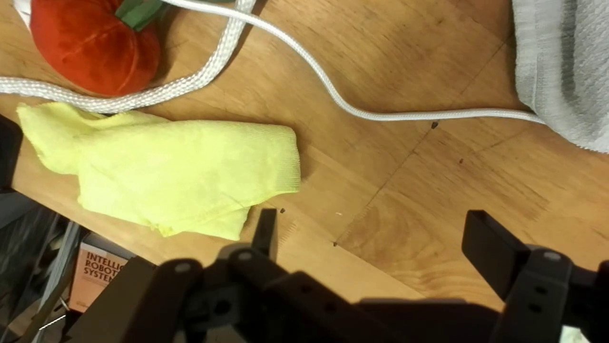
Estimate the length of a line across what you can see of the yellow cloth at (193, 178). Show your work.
True span ≈ 21.6 cm
Endpoints: (40, 162), (298, 189)
Span in pixels = sqrt((298 - 40)^2 + (189 - 162)^2) = 259 px
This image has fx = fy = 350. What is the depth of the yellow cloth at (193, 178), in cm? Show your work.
Depth = focal length * true span / span in pixels = 350 * 21.6 / 259 = 29.2 cm
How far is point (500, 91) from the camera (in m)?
0.280
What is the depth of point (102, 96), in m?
0.320
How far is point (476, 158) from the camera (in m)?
0.306
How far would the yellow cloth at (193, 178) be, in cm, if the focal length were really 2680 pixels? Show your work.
Depth = focal length * true span / span in pixels = 2680 * 21.6 / 259 = 223.5 cm
